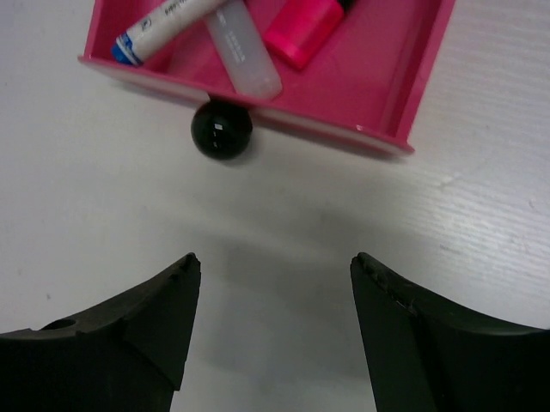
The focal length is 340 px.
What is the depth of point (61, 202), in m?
0.23
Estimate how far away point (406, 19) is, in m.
0.16
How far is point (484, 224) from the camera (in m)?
0.15
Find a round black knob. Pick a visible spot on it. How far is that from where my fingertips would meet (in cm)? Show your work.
Where the fingertips would meet: pixel (274, 261), depth ≈ 14.9 cm
Round black knob: pixel (222, 124), depth ≈ 15.7 cm
Ahead = object depth - fingertip depth = 15.7 - 14.9 = 0.8 cm
Right of the fingertips ≈ -2.5 cm
Down from the fingertips ≈ -6.2 cm
Total distance = sqrt(ahead^2 + right^2 + down^2) = sqrt(0.8^2 + (-2.5)^2 + (-6.2)^2) = 6.7 cm
